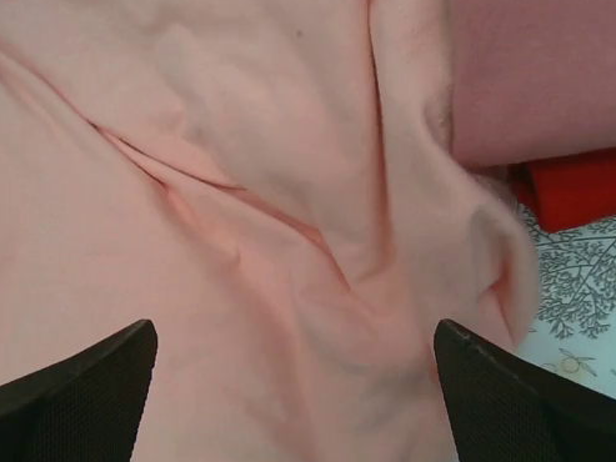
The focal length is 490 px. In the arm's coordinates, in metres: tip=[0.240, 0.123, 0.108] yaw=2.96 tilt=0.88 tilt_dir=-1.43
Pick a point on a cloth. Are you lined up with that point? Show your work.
Cloth: pixel (196, 147)
Spot straight below the gripper: (361, 301)
Gap right in the picture: about -0.086 m
Gap up in the picture: about 0.075 m
Picture right, in the arm's axes = (cos(yaw), sin(yaw)) = (cos(2.96), sin(2.96)) = (-0.984, 0.181)
Picture up, in the arm's axes = (-sin(yaw), cos(yaw)) = (-0.181, -0.984)
Move = gap right * picture right + gap up * picture up = -0.086 * (-0.984, 0.181) + 0.075 * (-0.181, -0.984) = (0.071, -0.089) m
Goal = tip + move = (0.240, 0.123) + (0.071, -0.089) = (0.311, 0.034) m
Length of the move = sqrt(0.071^2 + (-0.089)^2) = 0.114 m
Lined up (within 0.02 m)? 0.114 >= 0.02, so no
